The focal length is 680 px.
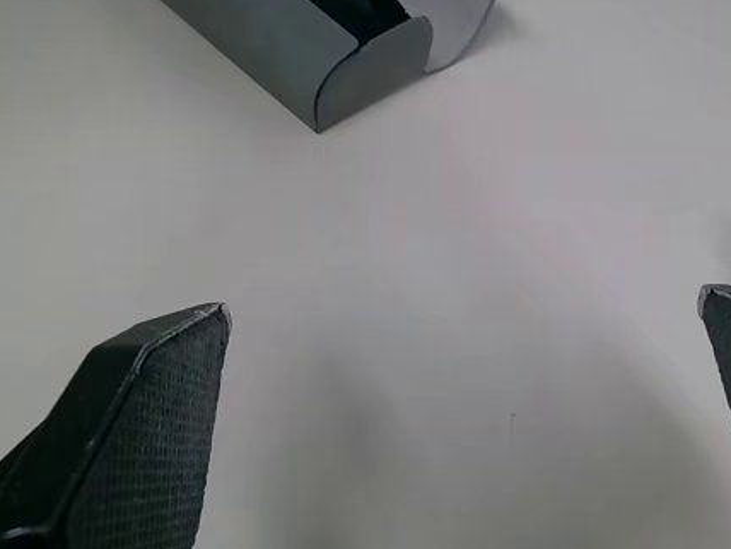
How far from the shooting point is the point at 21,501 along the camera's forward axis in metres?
0.058

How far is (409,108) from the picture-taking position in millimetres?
238

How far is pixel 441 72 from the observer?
0.255 m

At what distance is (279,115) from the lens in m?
0.222

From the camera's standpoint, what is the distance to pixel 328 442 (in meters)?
0.154

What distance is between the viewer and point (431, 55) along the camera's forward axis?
0.254m

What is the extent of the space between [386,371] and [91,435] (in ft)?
0.368

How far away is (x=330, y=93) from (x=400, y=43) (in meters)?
0.033

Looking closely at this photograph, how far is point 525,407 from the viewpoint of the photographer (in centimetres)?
17.0

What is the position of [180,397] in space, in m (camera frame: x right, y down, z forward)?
(-0.022, 0.015, 0.082)

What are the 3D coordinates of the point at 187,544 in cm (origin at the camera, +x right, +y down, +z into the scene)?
(-2.1, 3.2, 8.1)

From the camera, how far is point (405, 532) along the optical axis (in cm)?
14.8

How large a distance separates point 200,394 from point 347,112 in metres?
0.154

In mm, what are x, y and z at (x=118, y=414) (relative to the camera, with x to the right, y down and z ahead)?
(-24, 14, 66)

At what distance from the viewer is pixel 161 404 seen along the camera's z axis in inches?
2.99
